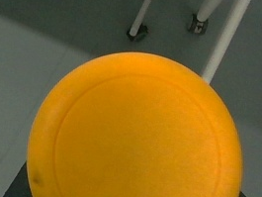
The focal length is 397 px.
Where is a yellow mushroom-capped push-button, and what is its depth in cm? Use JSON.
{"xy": [135, 160], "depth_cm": 6.8}
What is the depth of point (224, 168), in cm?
6.7
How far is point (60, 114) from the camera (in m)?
0.07
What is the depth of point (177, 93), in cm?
7.1
